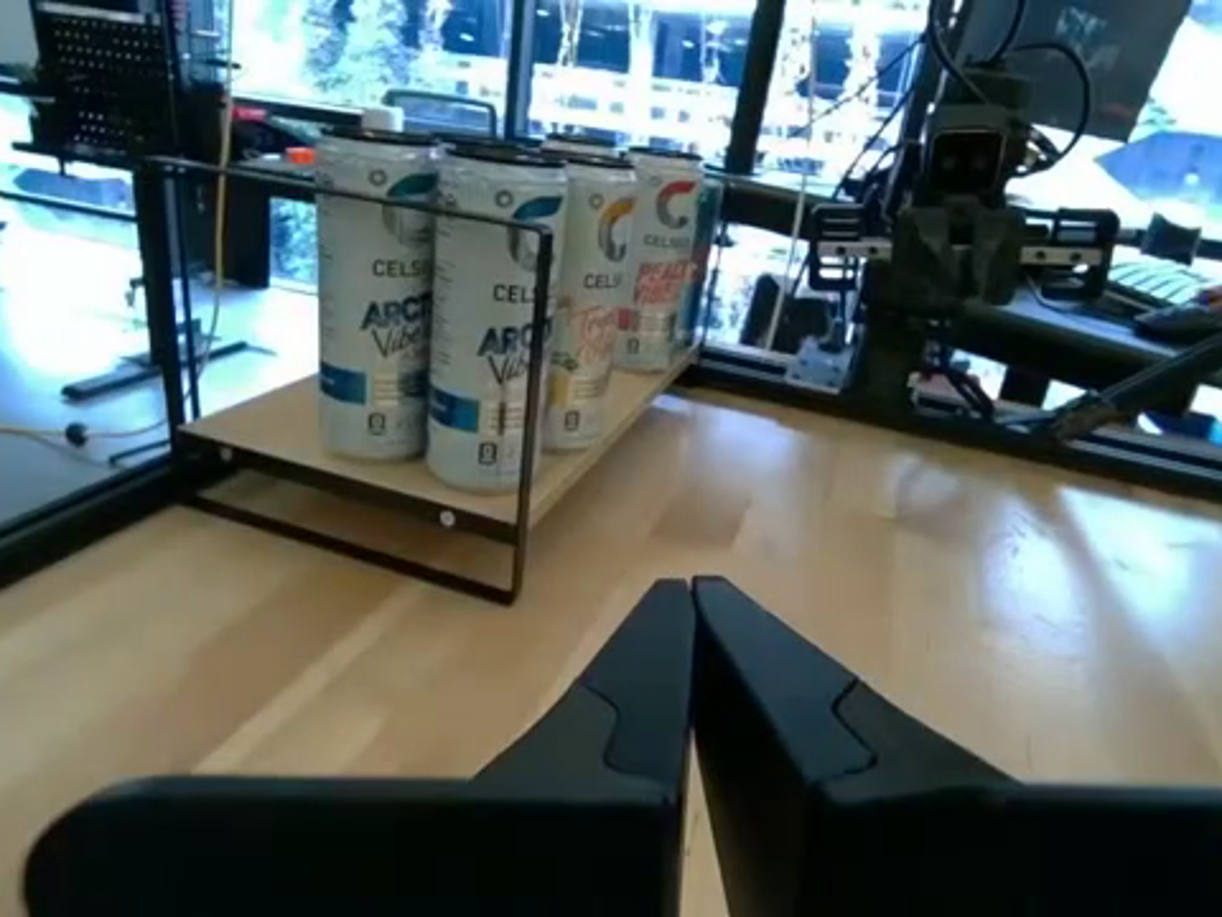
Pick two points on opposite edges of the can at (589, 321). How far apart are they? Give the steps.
Actual span ~ 15.2 cm
Endpoints: (582, 446), (600, 159)
Span in pixels = sqrt((600 - 582)**2 + (446 - 159)**2) = 288 px
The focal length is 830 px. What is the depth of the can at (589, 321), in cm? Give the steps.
Distance from the camera = focal length * actual span / span in pixels = 830 * 15.2 / 288 = 43.8 cm
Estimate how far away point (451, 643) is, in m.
0.364
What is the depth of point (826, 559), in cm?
47.9
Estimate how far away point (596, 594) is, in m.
0.414
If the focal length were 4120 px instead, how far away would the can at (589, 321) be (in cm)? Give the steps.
Distance from the camera = focal length * actual span / span in pixels = 4120 * 15.2 / 288 = 217.4 cm
